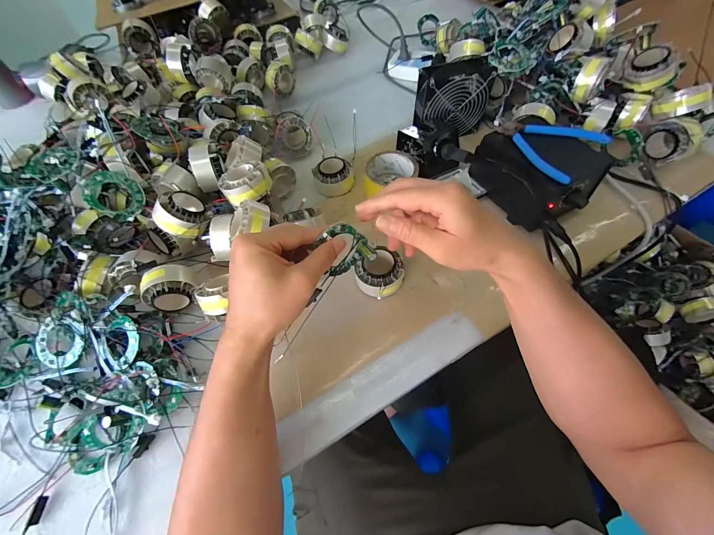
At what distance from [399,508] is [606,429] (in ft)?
0.88

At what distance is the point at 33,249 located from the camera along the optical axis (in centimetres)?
41.6

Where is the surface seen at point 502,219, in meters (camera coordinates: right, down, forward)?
(0.226, -0.075, 0.471)

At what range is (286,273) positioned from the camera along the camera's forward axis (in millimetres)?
250

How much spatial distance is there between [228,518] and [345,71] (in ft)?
3.04

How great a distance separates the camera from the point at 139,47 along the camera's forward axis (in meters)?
0.71

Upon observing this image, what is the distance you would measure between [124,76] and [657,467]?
40.33 inches

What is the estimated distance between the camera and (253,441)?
25.7 centimetres

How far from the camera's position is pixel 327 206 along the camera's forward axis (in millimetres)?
504

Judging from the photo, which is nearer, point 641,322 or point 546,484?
point 546,484

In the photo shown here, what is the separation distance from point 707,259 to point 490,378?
0.78 m

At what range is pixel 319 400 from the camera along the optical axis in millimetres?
341

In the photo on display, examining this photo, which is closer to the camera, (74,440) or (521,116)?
(74,440)

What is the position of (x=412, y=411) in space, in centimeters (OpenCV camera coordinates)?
(16.9, 44.3, 93.4)

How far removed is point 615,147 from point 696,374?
56.7 cm

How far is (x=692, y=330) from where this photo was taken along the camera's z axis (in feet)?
2.36

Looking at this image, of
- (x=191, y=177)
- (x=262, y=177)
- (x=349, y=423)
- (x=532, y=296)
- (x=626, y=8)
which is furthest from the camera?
(x=626, y=8)

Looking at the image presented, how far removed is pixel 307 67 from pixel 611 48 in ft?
2.10

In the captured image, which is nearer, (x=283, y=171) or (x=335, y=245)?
(x=335, y=245)

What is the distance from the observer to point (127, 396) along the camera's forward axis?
13.14 inches

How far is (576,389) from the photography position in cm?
28.9

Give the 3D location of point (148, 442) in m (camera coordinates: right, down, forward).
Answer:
(-0.232, 0.195, 0.337)

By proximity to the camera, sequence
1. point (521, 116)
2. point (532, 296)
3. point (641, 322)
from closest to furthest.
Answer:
point (532, 296) < point (521, 116) < point (641, 322)
